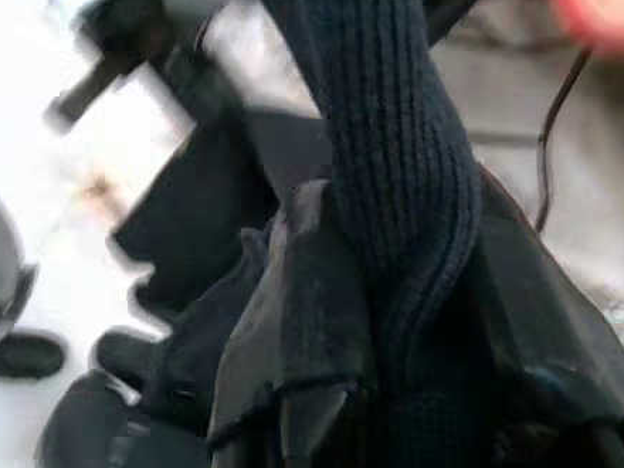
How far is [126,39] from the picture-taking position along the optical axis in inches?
9.91

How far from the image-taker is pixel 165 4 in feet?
0.783

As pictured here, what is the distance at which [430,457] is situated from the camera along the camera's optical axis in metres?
0.063

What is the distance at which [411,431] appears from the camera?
0.063m

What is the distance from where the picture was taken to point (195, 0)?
235mm

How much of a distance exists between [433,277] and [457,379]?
0.039ft

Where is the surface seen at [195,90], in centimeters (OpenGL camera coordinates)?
(-5.3, 6.5, -26.5)

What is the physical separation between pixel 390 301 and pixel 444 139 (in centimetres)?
1.8

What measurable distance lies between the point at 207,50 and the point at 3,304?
33.8 centimetres

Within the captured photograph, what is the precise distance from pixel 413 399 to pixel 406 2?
0.137 ft

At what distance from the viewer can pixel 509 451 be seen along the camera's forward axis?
0.189 ft

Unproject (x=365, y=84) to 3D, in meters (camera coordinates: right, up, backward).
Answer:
(0.005, 0.015, -0.058)

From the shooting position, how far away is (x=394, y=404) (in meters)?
0.063

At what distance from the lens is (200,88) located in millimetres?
265

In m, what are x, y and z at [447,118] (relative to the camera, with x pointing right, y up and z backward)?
(0.014, 0.012, -0.060)

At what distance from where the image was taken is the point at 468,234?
61 mm
